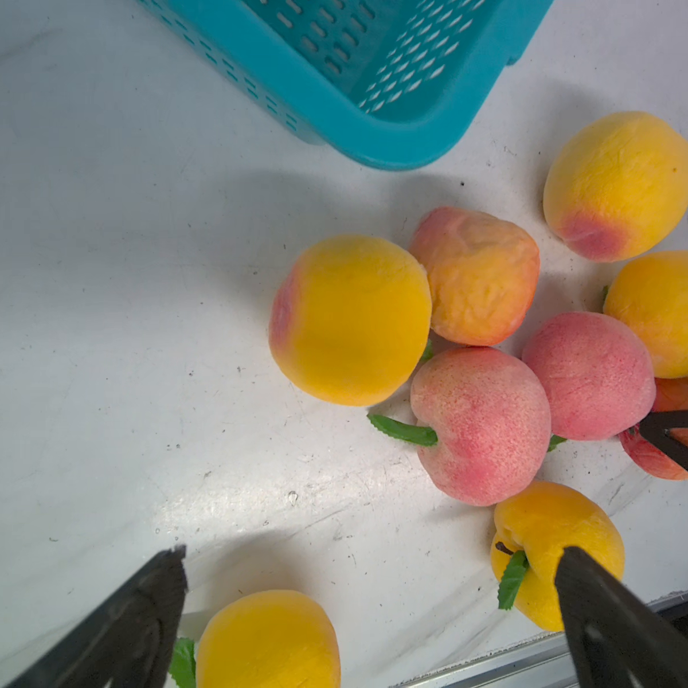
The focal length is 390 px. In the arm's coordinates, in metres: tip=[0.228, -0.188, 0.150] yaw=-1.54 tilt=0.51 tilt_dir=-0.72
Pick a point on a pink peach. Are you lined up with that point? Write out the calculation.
Pink peach: pixel (589, 359)
Going straight down, the gripper lands at: (276, 416)
Error right in the image ~ 0.168 m
Error up in the image ~ 0.030 m
Image right, in the arm's axes = (cos(yaw), sin(yaw)) = (cos(-1.54), sin(-1.54)) = (0.031, -1.000)
Image up, in the arm's axes = (-sin(yaw), cos(yaw)) = (1.000, 0.031)
Move = error right * image right + error up * image up = 0.168 * (0.031, -1.000) + 0.030 * (1.000, 0.031) = (0.035, -0.167) m
Goal = tip + move = (0.228, -0.188) + (0.035, -0.167) = (0.263, -0.355) m
Distance to move = sqrt(0.035**2 + (-0.167)**2) = 0.171 m
Lined up (within 0.02 m)? 0.171 >= 0.02, so no
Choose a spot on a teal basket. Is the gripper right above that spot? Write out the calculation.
Teal basket: pixel (355, 65)
Going straight down, the gripper lands at: (276, 416)
Error right in the image ~ 0.048 m
Error up in the image ~ 0.182 m
Image right, in the arm's axes = (cos(yaw), sin(yaw)) = (cos(-1.54), sin(-1.54)) = (0.031, -1.000)
Image up, in the arm's axes = (-sin(yaw), cos(yaw)) = (1.000, 0.031)
Move = error right * image right + error up * image up = 0.048 * (0.031, -1.000) + 0.182 * (1.000, 0.031) = (0.183, -0.042) m
Goal = tip + move = (0.228, -0.188) + (0.183, -0.042) = (0.411, -0.230) m
Distance to move = sqrt(0.183**2 + (-0.042)**2) = 0.188 m
Lined up (within 0.02 m)? 0.188 >= 0.02, so no
